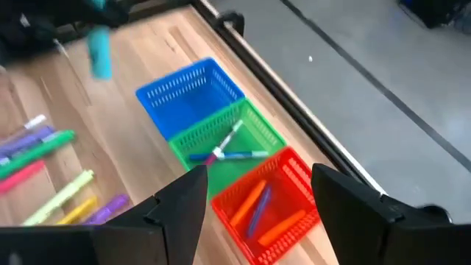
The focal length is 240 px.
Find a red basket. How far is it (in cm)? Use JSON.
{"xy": [285, 171], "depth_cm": 40.7}
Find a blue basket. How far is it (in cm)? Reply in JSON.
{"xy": [180, 99], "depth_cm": 45.9}
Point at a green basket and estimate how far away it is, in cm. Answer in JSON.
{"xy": [257, 137], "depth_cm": 42.8}
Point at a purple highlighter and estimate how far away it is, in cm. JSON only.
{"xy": [120, 201], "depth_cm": 35.4}
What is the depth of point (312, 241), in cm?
37.0
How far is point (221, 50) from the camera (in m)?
0.540
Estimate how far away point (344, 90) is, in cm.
166.0
